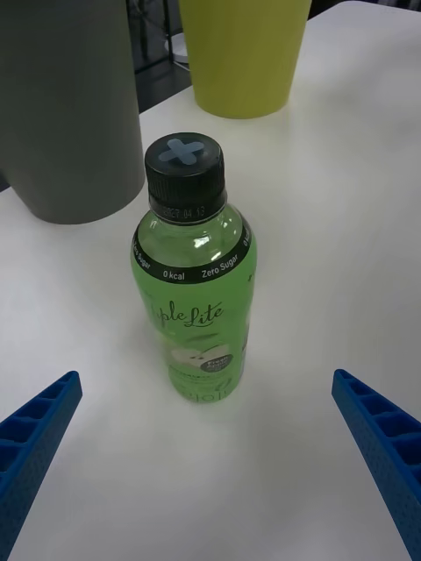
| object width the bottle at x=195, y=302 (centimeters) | 6 |
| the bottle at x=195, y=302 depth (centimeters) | 16 |
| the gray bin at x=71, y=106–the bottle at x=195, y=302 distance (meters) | 0.25 |
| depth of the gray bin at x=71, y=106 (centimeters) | 30 |
